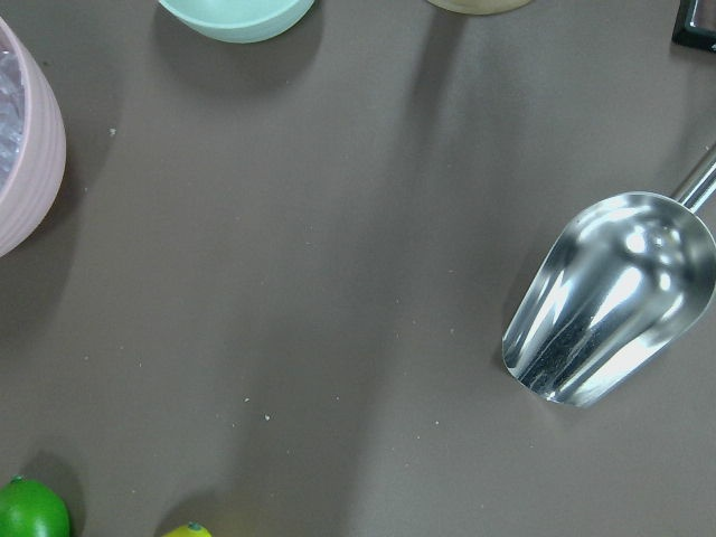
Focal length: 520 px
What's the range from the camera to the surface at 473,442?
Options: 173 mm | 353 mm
353 mm
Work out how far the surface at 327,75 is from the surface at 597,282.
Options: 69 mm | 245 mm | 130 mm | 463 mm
245 mm
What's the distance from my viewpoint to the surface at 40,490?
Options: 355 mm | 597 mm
355 mm
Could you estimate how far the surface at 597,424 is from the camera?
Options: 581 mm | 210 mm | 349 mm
349 mm
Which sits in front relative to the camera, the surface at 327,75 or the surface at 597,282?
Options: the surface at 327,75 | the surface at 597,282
the surface at 597,282
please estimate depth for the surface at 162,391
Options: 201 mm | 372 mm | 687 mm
372 mm
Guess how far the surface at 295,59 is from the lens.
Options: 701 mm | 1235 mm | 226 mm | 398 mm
398 mm
